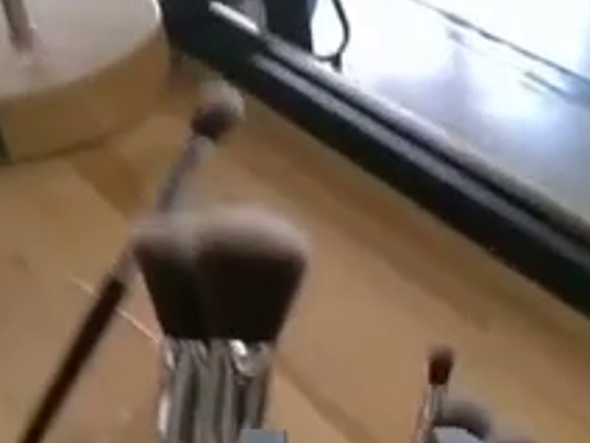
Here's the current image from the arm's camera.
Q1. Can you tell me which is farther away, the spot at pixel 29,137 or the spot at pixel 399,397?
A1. the spot at pixel 29,137

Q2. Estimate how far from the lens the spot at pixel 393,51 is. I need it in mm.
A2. approximately 2364 millimetres

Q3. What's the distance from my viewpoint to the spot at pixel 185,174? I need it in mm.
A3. approximately 382 millimetres

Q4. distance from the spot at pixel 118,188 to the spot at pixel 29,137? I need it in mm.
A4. approximately 52 millimetres

